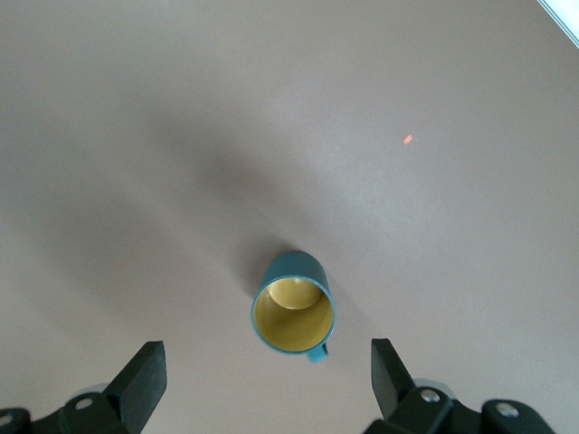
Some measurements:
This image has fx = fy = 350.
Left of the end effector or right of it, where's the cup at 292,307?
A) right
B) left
A

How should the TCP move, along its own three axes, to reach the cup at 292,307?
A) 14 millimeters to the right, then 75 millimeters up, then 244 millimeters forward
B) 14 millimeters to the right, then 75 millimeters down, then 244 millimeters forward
B

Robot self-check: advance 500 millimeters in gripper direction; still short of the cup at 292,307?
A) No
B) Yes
A

